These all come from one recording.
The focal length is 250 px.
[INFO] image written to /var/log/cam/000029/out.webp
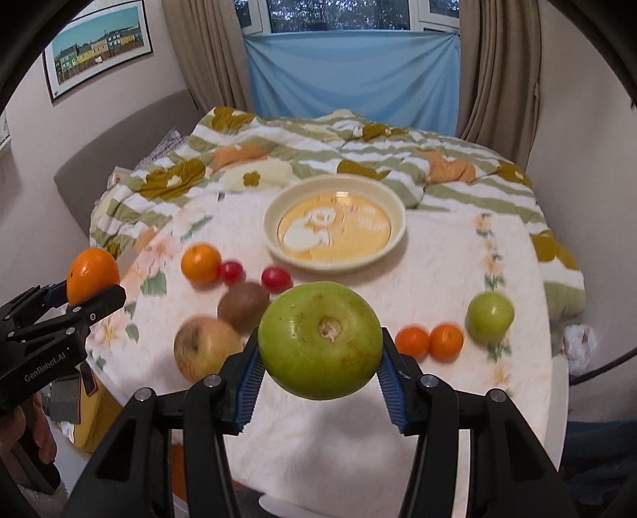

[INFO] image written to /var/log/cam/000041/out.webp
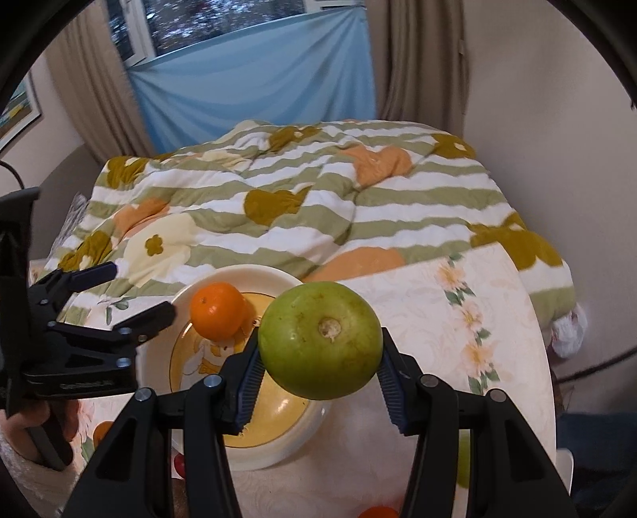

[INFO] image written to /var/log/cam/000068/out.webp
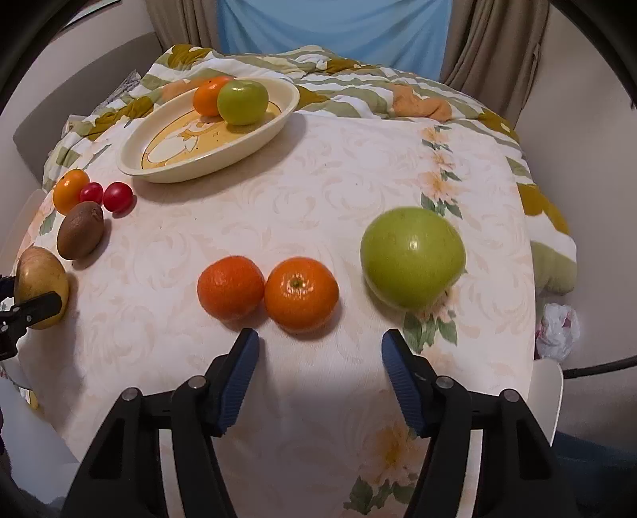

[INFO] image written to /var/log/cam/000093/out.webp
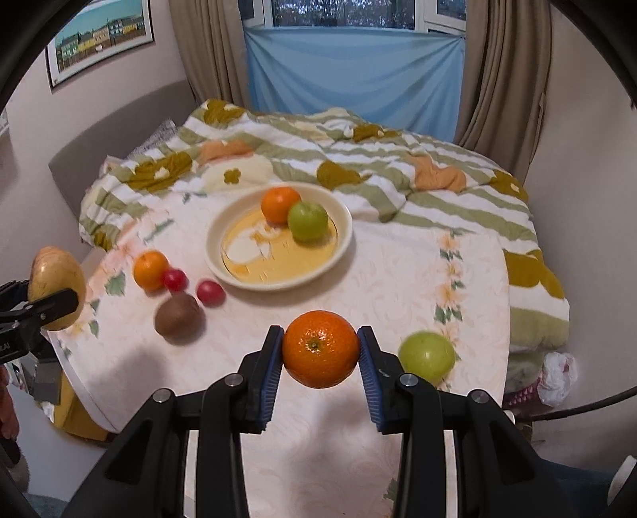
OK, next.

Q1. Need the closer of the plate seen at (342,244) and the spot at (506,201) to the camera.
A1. the plate seen at (342,244)

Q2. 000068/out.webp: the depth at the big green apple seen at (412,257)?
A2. approximately 3.9 inches

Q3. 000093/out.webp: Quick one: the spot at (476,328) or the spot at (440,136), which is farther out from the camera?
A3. the spot at (440,136)

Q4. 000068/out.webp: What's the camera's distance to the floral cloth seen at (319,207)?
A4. approximately 6.5 inches

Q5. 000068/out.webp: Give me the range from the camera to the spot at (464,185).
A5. approximately 7.1 inches

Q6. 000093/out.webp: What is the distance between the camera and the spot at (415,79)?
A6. approximately 37.5 inches

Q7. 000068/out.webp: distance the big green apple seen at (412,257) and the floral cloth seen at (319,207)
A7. approximately 3.4 inches

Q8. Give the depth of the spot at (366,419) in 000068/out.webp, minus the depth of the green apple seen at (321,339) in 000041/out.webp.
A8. 0.9 inches

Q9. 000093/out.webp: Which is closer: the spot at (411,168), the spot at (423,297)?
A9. the spot at (423,297)

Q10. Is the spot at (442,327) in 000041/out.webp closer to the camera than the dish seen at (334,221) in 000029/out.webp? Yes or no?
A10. yes

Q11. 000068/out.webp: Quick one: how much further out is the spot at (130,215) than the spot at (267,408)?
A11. approximately 2.3 inches

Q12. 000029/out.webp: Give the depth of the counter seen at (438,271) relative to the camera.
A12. approximately 11.2 inches

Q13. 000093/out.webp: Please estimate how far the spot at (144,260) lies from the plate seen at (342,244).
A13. approximately 10.4 inches

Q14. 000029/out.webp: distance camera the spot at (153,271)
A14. approximately 13.4 inches

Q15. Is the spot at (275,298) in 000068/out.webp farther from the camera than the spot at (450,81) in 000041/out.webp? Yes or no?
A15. no

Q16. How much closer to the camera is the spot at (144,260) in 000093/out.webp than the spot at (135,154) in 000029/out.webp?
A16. 27.5 inches

